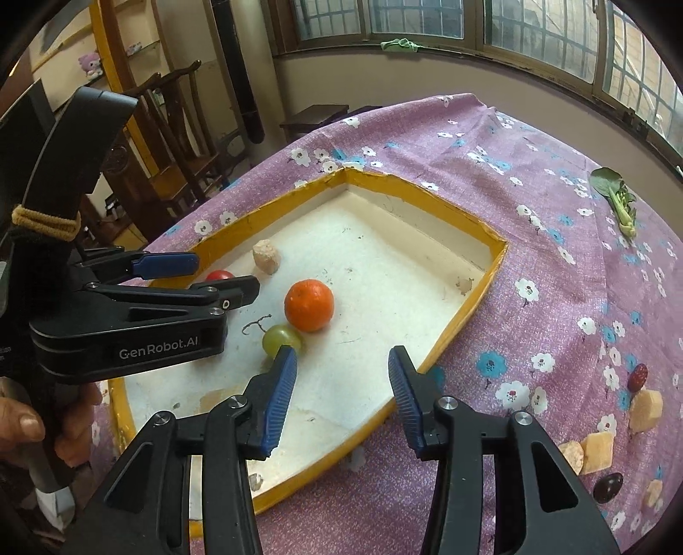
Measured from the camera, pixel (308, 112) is 127.6 cm away.
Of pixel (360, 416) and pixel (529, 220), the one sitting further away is pixel (529, 220).
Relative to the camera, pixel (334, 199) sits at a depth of 27.4 cm.
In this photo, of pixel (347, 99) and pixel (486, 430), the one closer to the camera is pixel (486, 430).
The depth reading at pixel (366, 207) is 26.1 cm.
